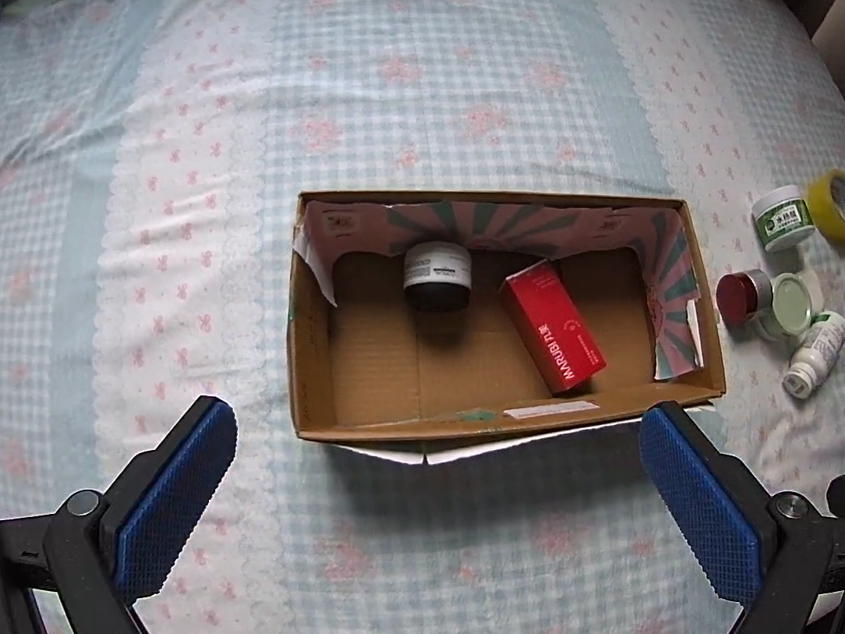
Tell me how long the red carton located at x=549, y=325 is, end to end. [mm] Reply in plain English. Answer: About 104 mm.
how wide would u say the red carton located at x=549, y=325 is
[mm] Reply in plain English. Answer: Best guess: 51 mm.
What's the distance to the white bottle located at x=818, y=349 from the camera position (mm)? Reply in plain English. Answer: 400 mm.
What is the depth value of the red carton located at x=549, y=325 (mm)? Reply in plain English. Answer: About 380 mm.
